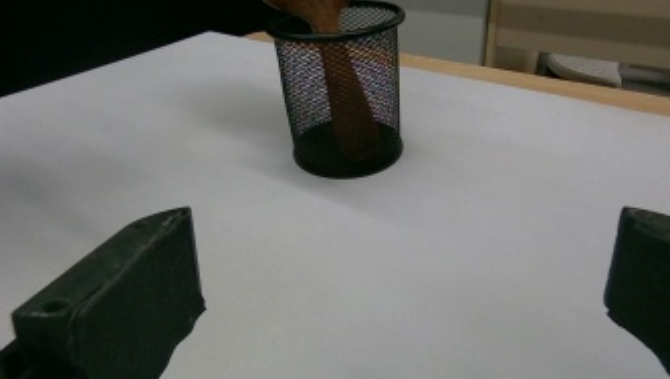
deeper object, pixel <253, 83> vs pixel <588, 250> ... pixel <253, 83>
farther from camera (pixel <447, 69> vs pixel <231, 107>) ... pixel <447, 69>
depth reading for pixel <642, 87> ... 171.5 centimeters
3D distance between pixel <414, 271> and pixel <447, 69> ... 34.9 centimeters
estimated depth of pixel <414, 271> ... 22.8 centimeters
true distance pixel <231, 107> to pixel <588, 250> ... 32.6 centimeters
pixel <576, 168> distance from viewpoint ... 29.1 centimeters
